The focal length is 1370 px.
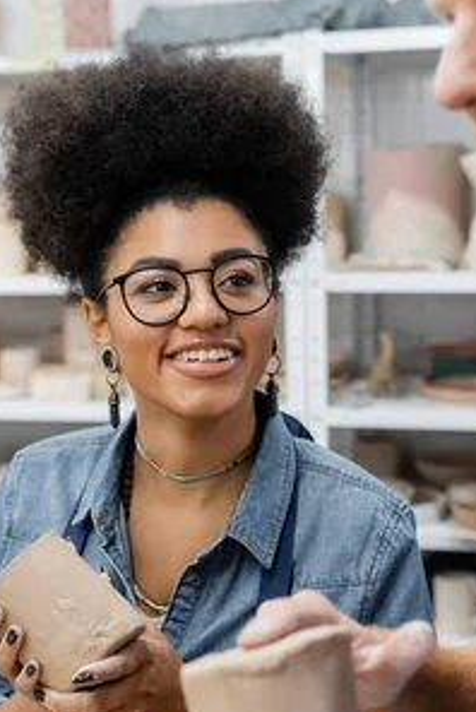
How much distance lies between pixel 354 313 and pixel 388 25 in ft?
2.61

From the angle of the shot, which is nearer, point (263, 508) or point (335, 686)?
point (335, 686)

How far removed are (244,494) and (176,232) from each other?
1.00 ft

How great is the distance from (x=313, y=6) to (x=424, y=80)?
0.52 metres

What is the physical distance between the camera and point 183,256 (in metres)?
1.54

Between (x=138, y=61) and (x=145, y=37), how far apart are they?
4.79ft

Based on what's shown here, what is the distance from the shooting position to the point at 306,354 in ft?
10.2

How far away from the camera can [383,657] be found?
1.03 meters

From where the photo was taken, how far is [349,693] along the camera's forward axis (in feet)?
2.96

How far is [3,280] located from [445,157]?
109 cm

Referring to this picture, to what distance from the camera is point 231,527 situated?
4.92ft

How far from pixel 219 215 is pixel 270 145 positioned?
0.53 ft

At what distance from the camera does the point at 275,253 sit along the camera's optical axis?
168 cm

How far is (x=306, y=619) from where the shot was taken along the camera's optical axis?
3.15ft

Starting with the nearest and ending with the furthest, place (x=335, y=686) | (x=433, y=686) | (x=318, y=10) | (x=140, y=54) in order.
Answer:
(x=335, y=686)
(x=433, y=686)
(x=140, y=54)
(x=318, y=10)

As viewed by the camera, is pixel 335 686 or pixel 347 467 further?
pixel 347 467

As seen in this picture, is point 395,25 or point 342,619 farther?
point 395,25

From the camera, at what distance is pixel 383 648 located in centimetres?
103

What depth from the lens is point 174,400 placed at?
151 centimetres

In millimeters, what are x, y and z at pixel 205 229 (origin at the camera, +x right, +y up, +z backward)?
(-37, 143, -1559)

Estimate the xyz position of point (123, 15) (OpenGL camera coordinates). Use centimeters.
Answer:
(-31, 91, -370)

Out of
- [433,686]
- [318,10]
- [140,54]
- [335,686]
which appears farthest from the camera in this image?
[318,10]

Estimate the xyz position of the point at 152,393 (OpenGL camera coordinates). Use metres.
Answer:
(-0.10, -0.04, -1.54)
